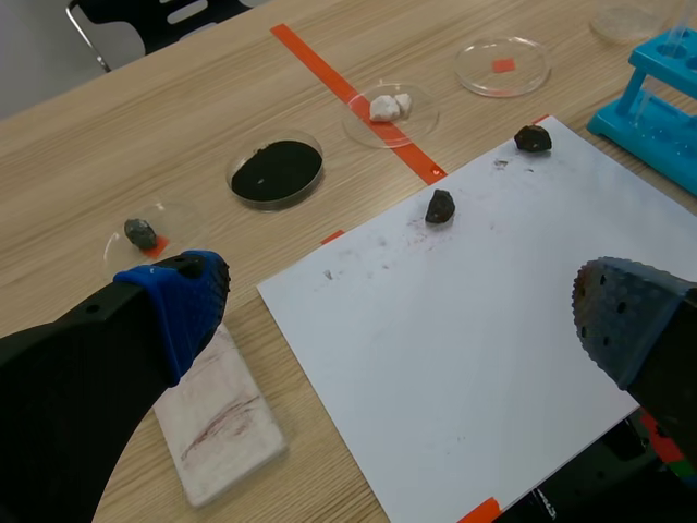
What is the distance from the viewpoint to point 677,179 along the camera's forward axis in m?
0.319

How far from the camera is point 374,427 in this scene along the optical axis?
0.854 ft

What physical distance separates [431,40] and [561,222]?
0.267 meters

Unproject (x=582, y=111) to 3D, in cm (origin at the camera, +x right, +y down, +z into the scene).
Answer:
(20.5, -14.1, 37.8)

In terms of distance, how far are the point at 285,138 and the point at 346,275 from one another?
0.548ft

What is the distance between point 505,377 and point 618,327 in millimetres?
190

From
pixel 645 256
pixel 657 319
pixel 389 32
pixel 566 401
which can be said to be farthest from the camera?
pixel 389 32

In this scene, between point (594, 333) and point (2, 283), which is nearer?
point (594, 333)

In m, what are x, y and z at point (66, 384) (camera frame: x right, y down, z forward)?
(-0.045, 0.018, 0.067)

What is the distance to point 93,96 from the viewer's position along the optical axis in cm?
49.0

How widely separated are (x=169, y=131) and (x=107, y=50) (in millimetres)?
762

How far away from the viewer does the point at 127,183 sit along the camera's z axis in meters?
0.406

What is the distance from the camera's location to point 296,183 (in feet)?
1.223

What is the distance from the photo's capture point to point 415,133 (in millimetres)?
391

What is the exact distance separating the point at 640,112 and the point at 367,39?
288mm

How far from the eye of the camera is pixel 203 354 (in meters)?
0.285

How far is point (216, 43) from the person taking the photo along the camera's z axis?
0.516 m

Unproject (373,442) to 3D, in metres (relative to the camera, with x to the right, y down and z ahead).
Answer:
(0.012, 0.104, 0.255)

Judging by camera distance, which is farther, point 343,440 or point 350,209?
point 350,209

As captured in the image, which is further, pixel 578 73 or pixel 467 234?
pixel 578 73

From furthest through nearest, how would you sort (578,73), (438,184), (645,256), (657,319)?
(578,73) → (438,184) → (645,256) → (657,319)

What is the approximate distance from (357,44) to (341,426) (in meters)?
0.410

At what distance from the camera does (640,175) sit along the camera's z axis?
0.333 meters
